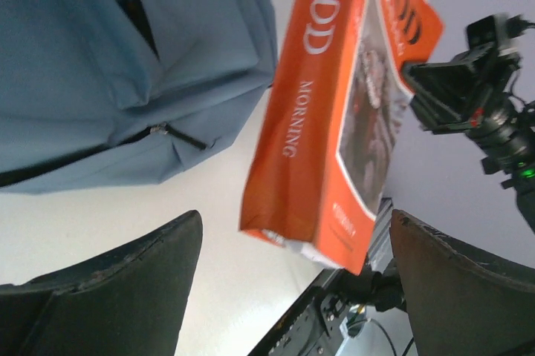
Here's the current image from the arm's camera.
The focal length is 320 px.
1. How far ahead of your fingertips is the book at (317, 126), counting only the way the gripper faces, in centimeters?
Roughly 3.3 cm.
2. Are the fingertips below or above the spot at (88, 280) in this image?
Above.
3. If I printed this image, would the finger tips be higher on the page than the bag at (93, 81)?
No.
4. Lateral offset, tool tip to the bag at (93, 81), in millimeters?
Left by 176 mm.
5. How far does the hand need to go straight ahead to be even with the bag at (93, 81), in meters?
Roughly 0.159 m.
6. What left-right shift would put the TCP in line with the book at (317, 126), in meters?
Right by 0.010 m.
